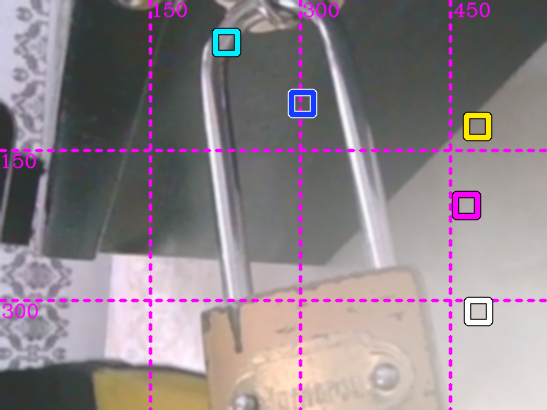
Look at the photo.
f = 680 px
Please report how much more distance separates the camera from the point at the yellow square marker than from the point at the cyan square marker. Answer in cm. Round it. 4 centimetres
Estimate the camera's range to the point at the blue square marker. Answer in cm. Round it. 15 centimetres
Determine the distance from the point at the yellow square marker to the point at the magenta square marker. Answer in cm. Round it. 2 centimetres
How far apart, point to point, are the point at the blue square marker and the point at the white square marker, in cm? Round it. 6 centimetres
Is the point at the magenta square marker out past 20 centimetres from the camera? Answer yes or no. no
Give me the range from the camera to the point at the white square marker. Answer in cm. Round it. 14 centimetres
